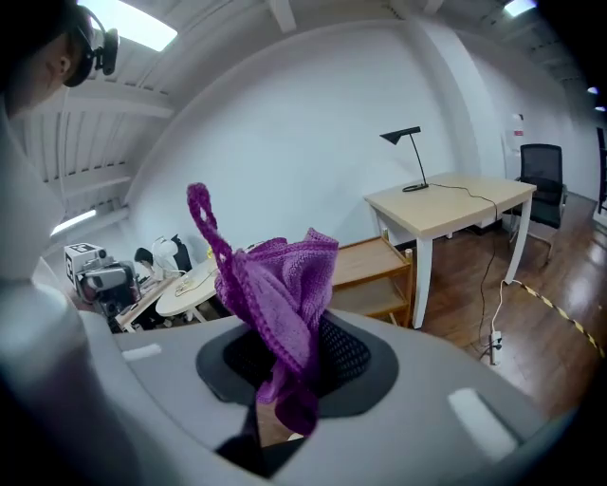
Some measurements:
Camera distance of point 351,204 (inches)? ~49.5 in
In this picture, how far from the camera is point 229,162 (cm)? ~132.8 cm
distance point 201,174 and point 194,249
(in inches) ~44.5 in
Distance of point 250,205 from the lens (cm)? ~148.5 cm
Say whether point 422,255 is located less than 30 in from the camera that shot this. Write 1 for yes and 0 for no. 1
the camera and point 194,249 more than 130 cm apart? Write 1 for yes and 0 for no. 1
